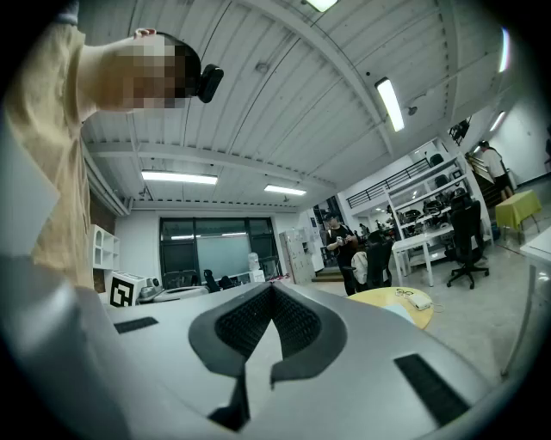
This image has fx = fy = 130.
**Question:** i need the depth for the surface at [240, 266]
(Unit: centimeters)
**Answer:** about 411.3 centimeters

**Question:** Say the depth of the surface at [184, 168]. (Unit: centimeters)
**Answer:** about 220.5 centimeters

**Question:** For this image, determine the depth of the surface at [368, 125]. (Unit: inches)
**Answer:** about 74.5 inches

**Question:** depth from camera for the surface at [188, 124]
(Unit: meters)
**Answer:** about 1.431 meters

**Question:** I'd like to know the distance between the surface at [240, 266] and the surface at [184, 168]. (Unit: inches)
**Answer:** about 130.2 inches

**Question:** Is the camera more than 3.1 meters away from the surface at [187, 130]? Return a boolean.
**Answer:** false

